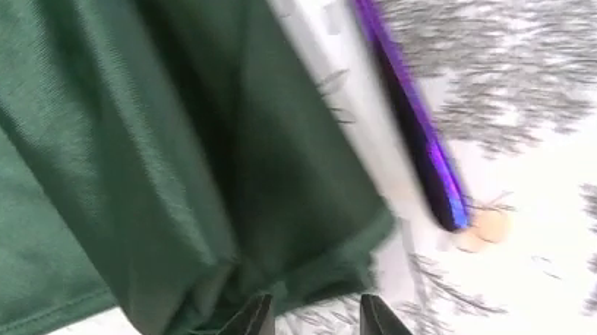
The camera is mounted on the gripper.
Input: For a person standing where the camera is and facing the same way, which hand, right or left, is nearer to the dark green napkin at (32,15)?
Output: left
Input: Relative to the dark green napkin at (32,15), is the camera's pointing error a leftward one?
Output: no
